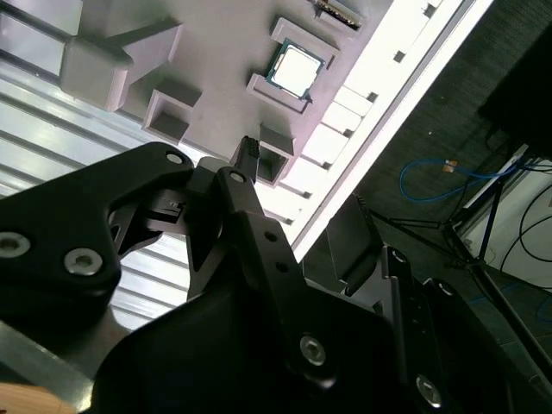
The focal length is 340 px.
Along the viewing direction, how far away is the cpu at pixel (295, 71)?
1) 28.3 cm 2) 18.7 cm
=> 1)
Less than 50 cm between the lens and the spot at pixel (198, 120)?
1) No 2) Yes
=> 2)
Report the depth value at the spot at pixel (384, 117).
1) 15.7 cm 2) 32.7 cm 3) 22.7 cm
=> 2)
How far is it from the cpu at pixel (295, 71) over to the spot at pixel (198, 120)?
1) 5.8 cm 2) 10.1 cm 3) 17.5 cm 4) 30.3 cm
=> 2)
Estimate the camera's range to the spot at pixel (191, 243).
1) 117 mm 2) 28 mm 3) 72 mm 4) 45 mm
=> 1)
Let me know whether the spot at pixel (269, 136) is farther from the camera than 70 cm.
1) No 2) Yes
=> 1)
